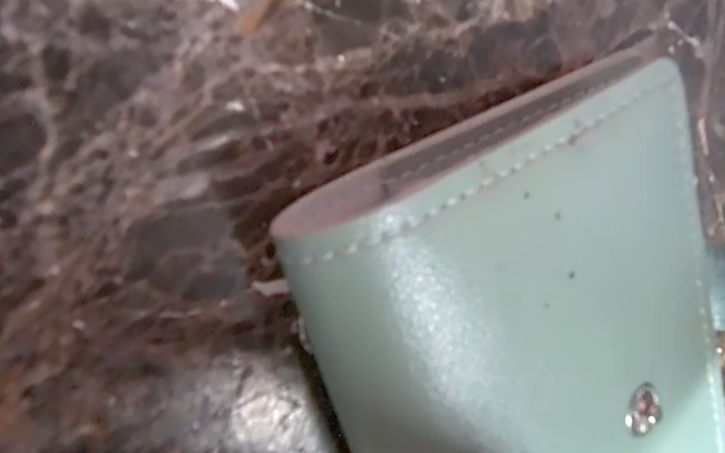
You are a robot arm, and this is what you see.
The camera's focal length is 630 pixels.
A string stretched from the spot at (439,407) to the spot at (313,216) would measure three centimetres.
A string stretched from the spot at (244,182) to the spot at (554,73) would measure six centimetres.
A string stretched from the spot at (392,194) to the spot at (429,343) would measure two centimetres.
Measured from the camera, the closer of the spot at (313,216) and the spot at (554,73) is the spot at (313,216).
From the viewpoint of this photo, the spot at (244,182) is nine centimetres away.
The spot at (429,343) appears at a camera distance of eight centimetres.
